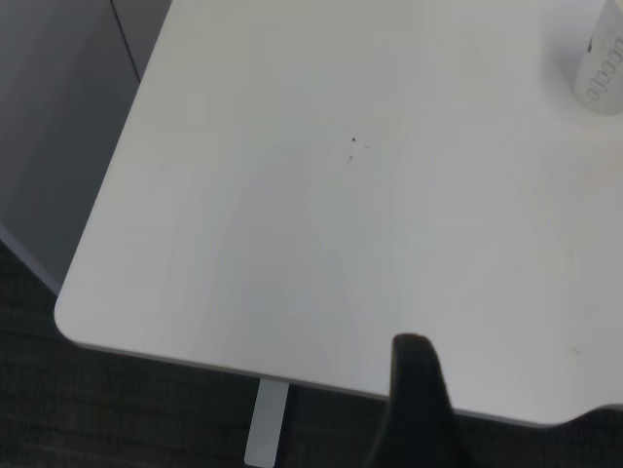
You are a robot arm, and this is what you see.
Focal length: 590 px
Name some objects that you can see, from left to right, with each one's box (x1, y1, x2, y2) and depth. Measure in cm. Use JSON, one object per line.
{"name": "gray cabinet", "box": [0, 0, 138, 292], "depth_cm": 93.9}
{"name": "white paper cup", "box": [574, 0, 623, 115], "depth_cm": 55.9}

